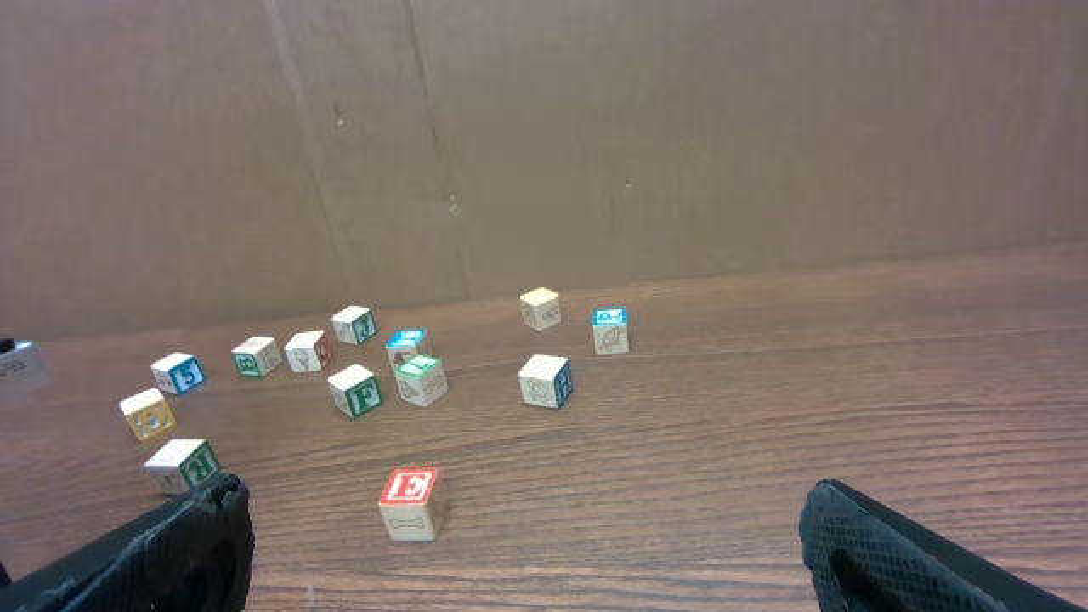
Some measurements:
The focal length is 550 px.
Can the hand, opened 5 cm, get around the green-faced cube located at (352, 383)?
A) No
B) Yes
B)
Is the top cube located at (541, 313) farther from the camera than the pale wooden cube located at (413, 507), or is it the other way around?
A) the top cube
B) the pale wooden cube
A)
Find the depth of the green-faced cube located at (352, 383).
A) 71 cm
B) 46 cm
B)
